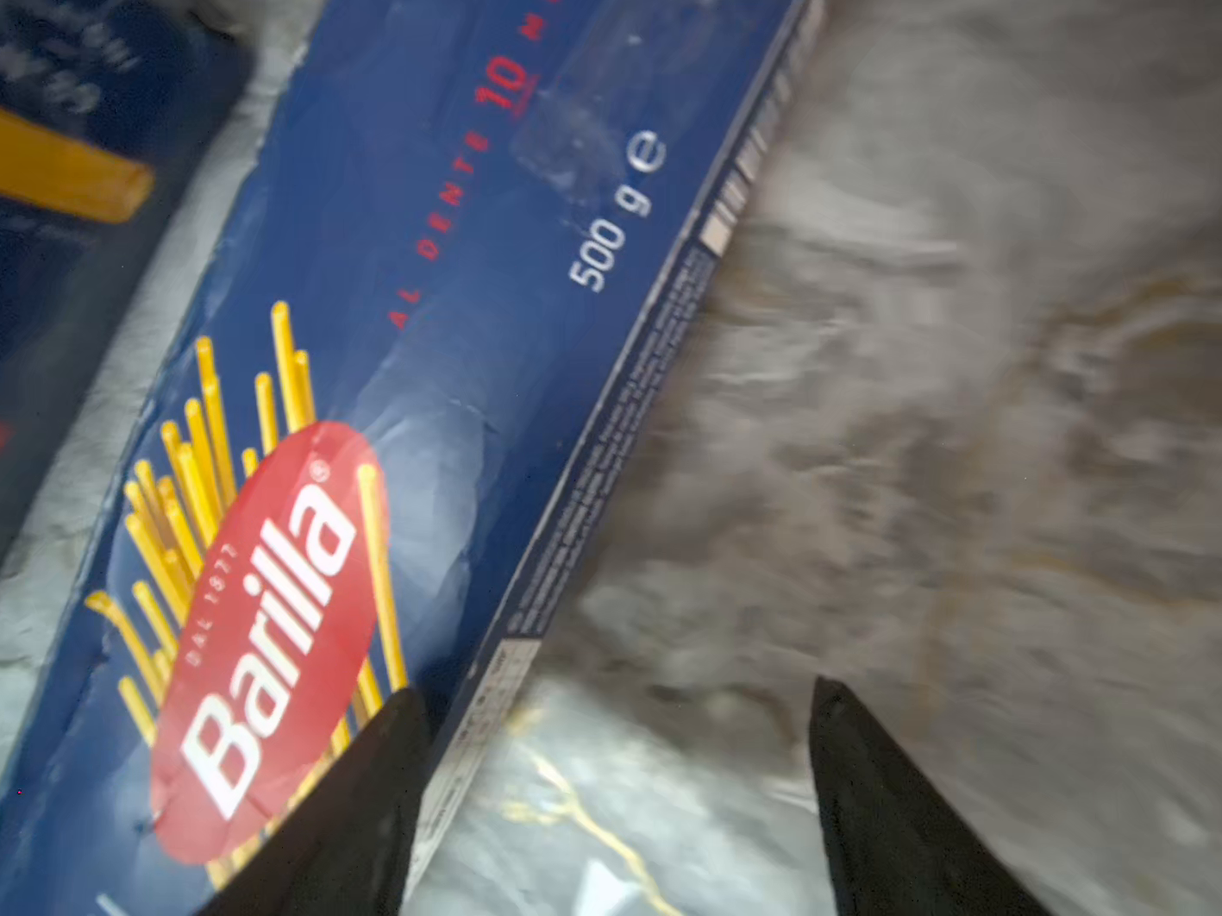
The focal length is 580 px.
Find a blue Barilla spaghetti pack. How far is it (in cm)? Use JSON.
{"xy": [494, 191], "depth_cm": 9.5}
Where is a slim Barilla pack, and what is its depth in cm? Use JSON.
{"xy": [34, 84], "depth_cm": 10.4}
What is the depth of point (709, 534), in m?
0.114
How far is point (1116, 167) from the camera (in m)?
0.101
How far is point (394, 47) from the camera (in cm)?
10.1
